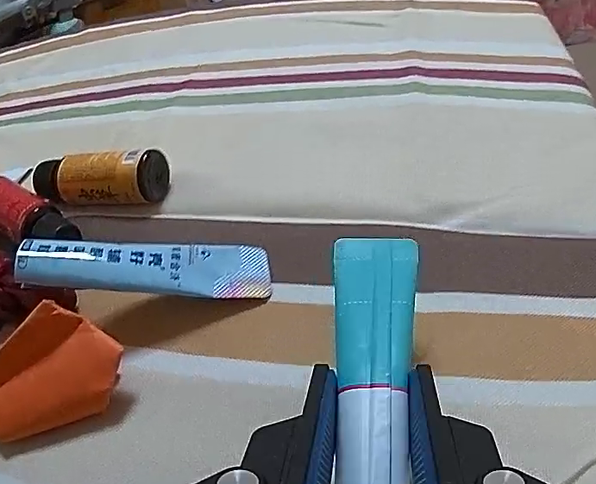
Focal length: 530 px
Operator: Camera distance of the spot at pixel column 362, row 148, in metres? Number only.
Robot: 0.234
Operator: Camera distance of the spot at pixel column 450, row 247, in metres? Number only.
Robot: 0.184
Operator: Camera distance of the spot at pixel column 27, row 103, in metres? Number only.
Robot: 0.351
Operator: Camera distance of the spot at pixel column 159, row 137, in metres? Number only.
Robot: 0.272
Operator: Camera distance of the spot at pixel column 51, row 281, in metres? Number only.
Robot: 0.165
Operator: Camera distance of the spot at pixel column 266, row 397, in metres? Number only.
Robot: 0.155
